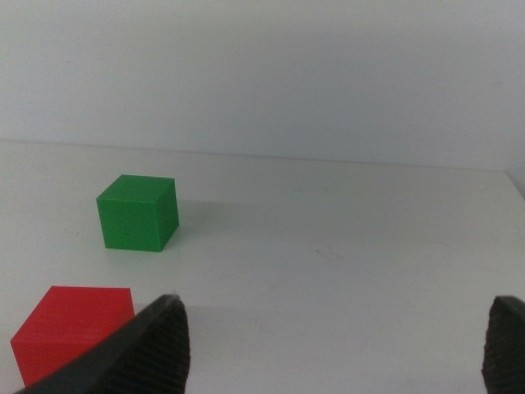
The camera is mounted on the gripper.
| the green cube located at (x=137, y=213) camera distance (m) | 0.43 |
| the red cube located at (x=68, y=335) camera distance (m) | 0.27 |
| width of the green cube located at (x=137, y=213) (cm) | 7 |
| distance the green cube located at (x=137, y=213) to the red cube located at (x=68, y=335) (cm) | 17 |
